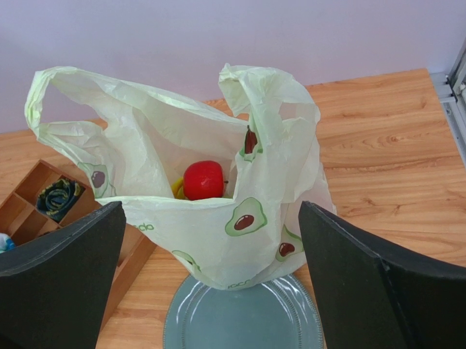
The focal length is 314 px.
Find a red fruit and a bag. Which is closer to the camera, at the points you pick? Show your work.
Red fruit: pixel (204, 180), depth ≈ 51.2 cm
Bag: pixel (197, 228), depth ≈ 33.3 cm
Depths: 33.3 < 51.2
Answer: bag
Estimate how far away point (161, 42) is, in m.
0.57
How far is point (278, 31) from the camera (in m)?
0.53
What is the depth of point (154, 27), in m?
0.54
